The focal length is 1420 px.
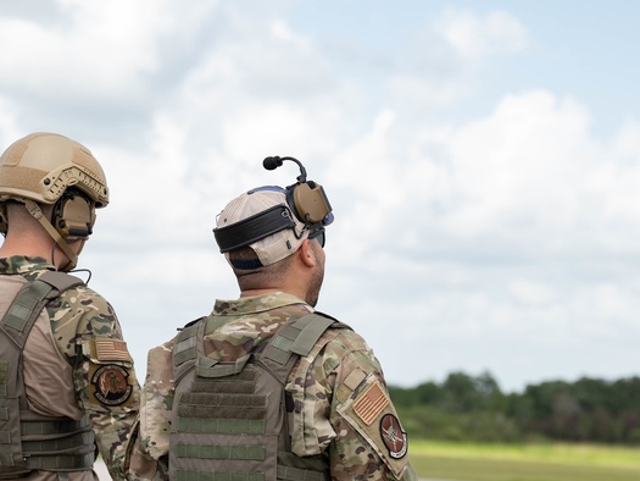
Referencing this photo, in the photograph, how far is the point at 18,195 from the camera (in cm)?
558

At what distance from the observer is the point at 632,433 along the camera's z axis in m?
42.0

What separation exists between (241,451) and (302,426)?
0.21 m

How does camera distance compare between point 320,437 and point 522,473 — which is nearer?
point 320,437

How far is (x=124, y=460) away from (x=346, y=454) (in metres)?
1.00

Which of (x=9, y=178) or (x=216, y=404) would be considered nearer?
(x=216, y=404)

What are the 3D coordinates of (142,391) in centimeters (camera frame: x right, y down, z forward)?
(-62, 53, 497)

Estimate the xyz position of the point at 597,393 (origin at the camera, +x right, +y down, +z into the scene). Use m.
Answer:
(8.95, 4.92, 45.50)

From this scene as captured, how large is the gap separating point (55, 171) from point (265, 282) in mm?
1291

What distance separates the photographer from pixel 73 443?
5.39 m

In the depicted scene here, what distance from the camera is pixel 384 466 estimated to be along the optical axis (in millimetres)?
4363

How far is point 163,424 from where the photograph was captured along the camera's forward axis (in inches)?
188

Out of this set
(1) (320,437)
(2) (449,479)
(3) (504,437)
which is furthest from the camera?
(3) (504,437)

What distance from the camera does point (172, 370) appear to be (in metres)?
4.84

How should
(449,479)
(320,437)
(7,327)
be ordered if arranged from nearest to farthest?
(320,437), (7,327), (449,479)

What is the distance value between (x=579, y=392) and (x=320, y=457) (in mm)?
42574

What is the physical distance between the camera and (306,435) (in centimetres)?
440

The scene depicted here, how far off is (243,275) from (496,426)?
4178 centimetres

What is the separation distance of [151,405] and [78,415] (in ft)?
2.06

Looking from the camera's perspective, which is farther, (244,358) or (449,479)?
(449,479)

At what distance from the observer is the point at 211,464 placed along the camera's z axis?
14.8 ft

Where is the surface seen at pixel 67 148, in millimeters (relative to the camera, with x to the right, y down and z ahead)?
(-1013, -369, 5730)

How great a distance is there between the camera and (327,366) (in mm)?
4448
